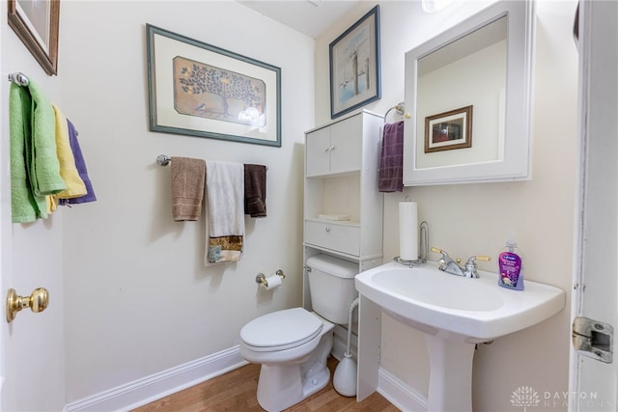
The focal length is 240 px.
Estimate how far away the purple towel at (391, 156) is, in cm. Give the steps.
Edge pixels: (390, 123), (390, 192)
Real size: about 35.5 cm
Size in the image = 192 - 123 = 69 px
Distance from the camera = focal length * real size / size in the image = 240 * 35.5 / 69 = 123.5 cm
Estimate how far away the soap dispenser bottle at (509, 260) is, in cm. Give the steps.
Edge pixels: (511, 236), (511, 289)
Real size: about 19.1 cm
Size in the image = 289 - 236 = 53 px
Distance from the camera = focal length * real size / size in the image = 240 * 19.1 / 53 = 86.5 cm
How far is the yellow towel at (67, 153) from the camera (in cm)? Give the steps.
Edge pixels: (57, 106), (59, 199)
Real size: about 30.2 cm
Size in the image = sqrt((59 - 57)^2 + (199 - 106)^2) = 93 px
Distance from the camera = focal length * real size / size in the image = 240 * 30.2 / 93 = 77.9 cm
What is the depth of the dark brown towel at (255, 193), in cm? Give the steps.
Edge pixels: (255, 164), (255, 217)
Real size: about 34.3 cm
Size in the image = 217 - 164 = 53 px
Distance from the camera = focal length * real size / size in the image = 240 * 34.3 / 53 = 155.3 cm
